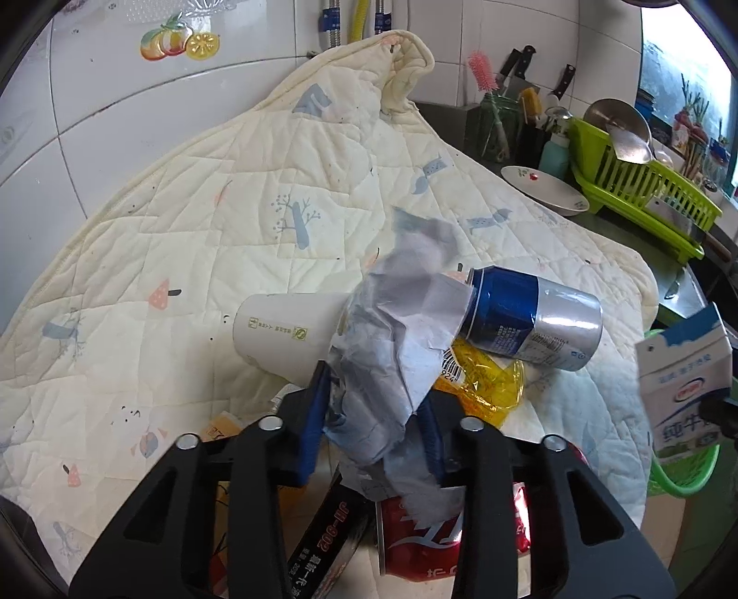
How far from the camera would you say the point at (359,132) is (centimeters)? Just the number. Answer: 28.7
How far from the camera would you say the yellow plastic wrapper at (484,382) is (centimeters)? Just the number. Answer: 16.3
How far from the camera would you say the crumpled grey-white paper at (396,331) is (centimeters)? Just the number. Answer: 10.0
